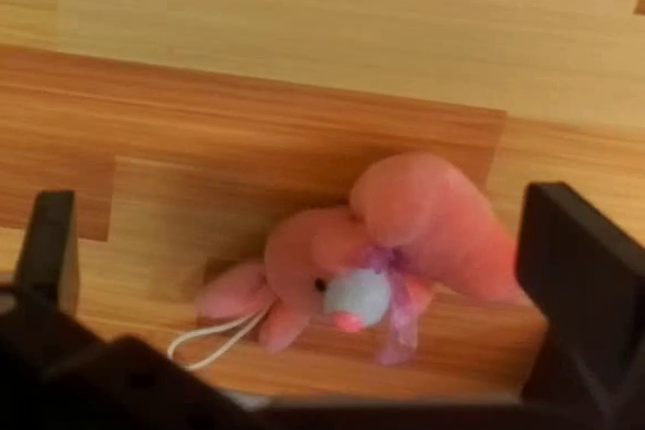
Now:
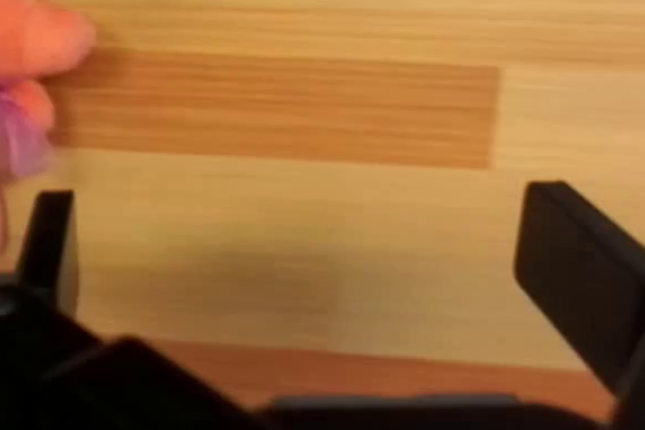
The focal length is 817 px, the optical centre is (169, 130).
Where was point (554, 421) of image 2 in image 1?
on the gripper
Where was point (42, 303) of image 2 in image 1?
on the gripper
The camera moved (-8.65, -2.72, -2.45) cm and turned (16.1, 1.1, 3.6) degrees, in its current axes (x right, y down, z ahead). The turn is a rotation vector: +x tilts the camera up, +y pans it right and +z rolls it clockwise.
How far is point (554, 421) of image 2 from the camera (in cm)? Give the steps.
Match in image 1: it moves with the camera, so can't triangulate
Estimated depth ≈ 9.3 cm
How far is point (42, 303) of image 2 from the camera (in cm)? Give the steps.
Match in image 1: it moves with the camera, so can't triangulate
Estimated depth ≈ 11.5 cm
